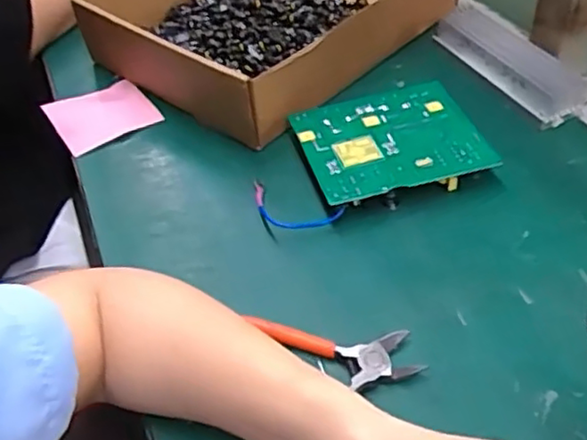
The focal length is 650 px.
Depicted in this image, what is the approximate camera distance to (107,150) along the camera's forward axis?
0.542 meters

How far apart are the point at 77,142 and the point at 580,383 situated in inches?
16.49

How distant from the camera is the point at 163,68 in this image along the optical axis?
55.4cm

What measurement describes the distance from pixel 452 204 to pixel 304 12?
258 millimetres

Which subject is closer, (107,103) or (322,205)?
(322,205)

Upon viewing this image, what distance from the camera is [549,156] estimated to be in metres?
0.501

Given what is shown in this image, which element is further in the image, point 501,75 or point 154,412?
point 501,75

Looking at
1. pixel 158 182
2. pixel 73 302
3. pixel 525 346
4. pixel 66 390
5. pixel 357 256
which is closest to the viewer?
pixel 66 390

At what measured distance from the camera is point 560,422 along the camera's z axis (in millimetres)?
352

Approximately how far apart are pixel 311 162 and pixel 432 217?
9.7 cm

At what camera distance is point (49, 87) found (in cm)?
65.1

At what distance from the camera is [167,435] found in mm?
354

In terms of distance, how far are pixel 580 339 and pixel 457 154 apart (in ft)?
0.513

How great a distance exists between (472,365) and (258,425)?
14.4 centimetres

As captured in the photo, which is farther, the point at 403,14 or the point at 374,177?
the point at 403,14

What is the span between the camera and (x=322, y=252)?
45.3 cm

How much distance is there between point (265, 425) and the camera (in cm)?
30.4

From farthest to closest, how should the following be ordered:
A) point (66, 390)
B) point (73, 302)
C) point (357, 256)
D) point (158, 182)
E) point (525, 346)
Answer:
point (158, 182)
point (357, 256)
point (525, 346)
point (73, 302)
point (66, 390)

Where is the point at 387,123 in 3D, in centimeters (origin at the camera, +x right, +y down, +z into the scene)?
(7.3, -7.6, 50.9)

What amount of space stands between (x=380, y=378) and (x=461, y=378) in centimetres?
4.9

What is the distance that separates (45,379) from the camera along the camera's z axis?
0.925 ft

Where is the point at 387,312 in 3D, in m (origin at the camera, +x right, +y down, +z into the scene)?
(0.060, 0.059, 0.414)

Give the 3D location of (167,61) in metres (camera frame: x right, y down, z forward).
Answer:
(-0.106, -0.133, 0.542)
